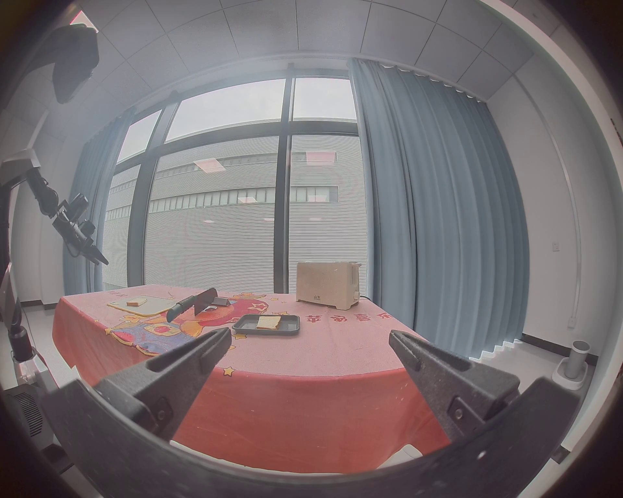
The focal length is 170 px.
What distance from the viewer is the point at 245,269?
1.203 meters

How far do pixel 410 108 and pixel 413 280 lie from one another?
132.0cm

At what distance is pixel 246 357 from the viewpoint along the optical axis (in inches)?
10.09

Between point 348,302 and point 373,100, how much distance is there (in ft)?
4.546

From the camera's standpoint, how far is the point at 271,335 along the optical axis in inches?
13.77

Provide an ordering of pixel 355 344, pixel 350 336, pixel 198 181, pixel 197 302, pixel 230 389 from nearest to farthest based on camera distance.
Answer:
pixel 230 389, pixel 355 344, pixel 350 336, pixel 197 302, pixel 198 181

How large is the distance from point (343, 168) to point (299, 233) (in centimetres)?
58.3

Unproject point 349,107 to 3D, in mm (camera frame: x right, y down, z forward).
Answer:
(317, -1212, 1171)

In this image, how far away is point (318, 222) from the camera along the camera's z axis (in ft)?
3.849

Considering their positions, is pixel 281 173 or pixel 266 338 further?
pixel 281 173

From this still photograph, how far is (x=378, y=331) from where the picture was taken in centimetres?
35.7

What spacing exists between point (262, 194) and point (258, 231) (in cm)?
28.2

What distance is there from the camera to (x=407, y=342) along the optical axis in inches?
3.24

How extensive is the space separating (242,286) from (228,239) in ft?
1.198

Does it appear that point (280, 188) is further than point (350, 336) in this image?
Yes

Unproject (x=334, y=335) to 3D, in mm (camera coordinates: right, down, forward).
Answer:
(49, 191, 356)

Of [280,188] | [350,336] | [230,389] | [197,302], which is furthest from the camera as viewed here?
[280,188]

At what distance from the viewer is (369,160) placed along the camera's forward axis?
98.7 cm

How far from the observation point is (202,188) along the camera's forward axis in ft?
3.947

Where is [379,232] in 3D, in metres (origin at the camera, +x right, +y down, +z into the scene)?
(0.397, -0.098, 0.963)

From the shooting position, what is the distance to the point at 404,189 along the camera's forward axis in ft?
2.933

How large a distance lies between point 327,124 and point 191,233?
55.38 inches

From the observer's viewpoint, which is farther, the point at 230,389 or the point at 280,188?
the point at 280,188
